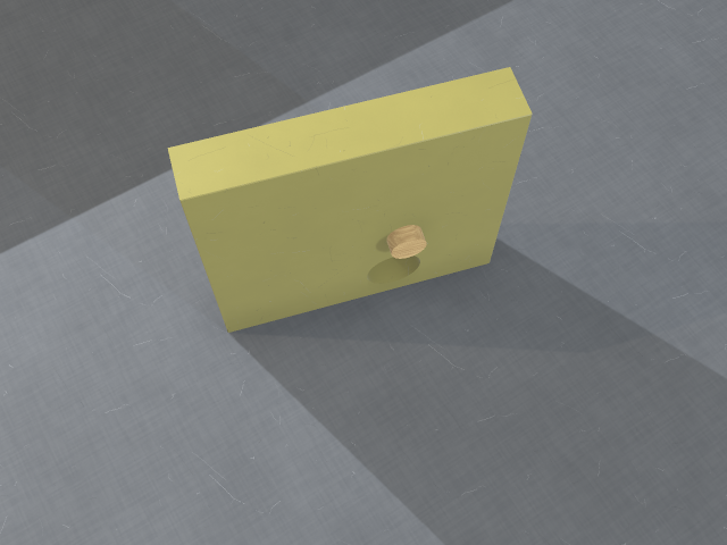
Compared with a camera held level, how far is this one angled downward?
Roughly 63°.

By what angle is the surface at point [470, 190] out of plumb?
Roughly 0°.

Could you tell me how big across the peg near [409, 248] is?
Roughly 23 millimetres.

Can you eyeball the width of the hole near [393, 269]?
Roughly 38 millimetres.

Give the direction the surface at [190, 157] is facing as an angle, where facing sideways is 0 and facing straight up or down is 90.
Roughly 90°.

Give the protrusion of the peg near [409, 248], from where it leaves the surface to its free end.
Roughly 10 millimetres.

